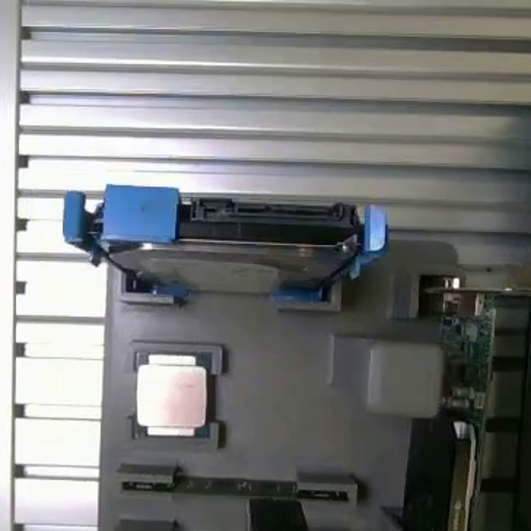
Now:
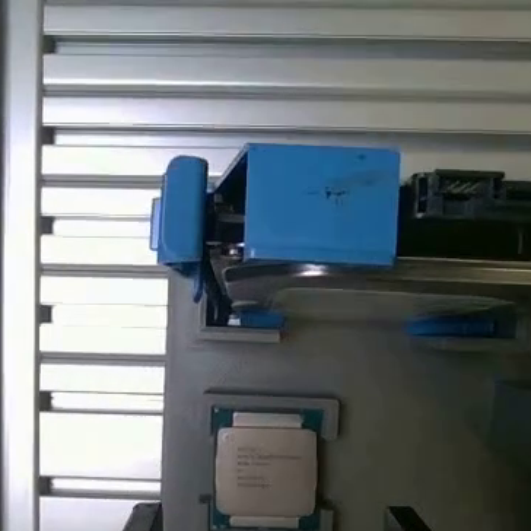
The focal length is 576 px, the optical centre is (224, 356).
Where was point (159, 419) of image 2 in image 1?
[101, 362]
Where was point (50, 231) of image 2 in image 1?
[24, 228]
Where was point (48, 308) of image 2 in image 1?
[23, 283]
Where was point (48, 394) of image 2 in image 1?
[22, 346]
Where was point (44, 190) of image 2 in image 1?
[20, 200]
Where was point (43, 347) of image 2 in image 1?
[18, 312]
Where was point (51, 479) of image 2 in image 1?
[25, 406]
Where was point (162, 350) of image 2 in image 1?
[103, 313]
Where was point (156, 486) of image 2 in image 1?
[99, 409]
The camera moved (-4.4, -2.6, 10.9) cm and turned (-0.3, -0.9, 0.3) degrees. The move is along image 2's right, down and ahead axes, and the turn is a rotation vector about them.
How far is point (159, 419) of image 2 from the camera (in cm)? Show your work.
Match in image 1: (101, 362)
Lens distortion: small
With the camera's turn undone = (101, 362) rotated by (0.3, 0.9, -0.3) degrees = (110, 360)
Disparity in y = 360 - 419 = -59 px
Pixels from centre = 360 - 356 = 4 px
Depth = (focal length × move down - pixels from centre × move ahead) / disparity = (576 × (-2.6) - 4 × 10.9) / (-59) = (-1497.6 - 43.6) / (-59) = -1541.2 / (-59) = 26.1 cm
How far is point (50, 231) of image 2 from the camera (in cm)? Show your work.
Match in image 1: (24, 228)
Lens distortion: small
With the camera's turn undone = (24, 228) rotated by (0.3, 0.9, -0.3) degrees = (33, 227)
Disparity in x = 33 - 50 = -17 px
Pixels from centre = 33 - 224 = -191 px
Depth = (focal length × move right - pixels from centre × move ahead) / disparity = (576 × (-4.4) - (-191) × 10.9) / (-17) = (-2534.4 - (-2081.9)) / (-17) = -452.5 / (-17) = 26.6 cm
